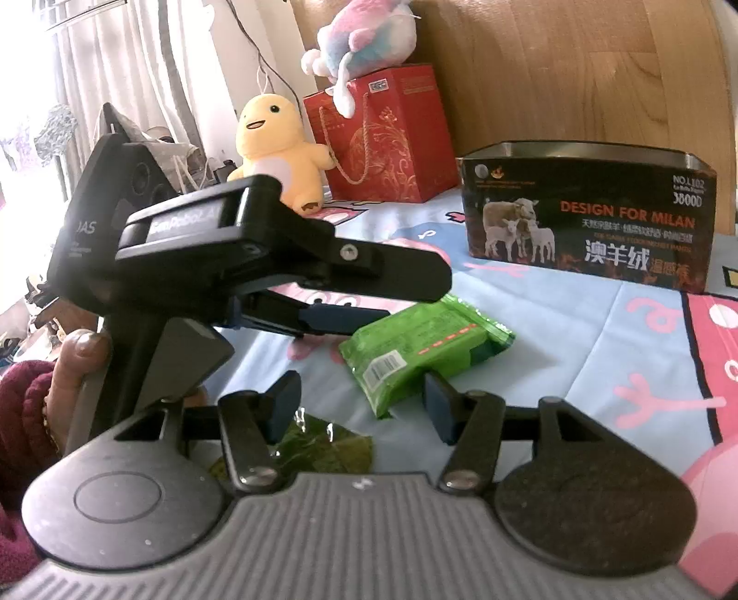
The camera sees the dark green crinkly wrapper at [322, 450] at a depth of 13.9 centimeters.
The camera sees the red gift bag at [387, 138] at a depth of 42.8 centimeters.
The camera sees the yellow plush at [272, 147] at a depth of 47.4 centimeters.
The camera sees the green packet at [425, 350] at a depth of 15.9 centimeters.
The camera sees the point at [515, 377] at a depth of 15.0 centimeters.
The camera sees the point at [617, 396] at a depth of 11.7 centimeters.
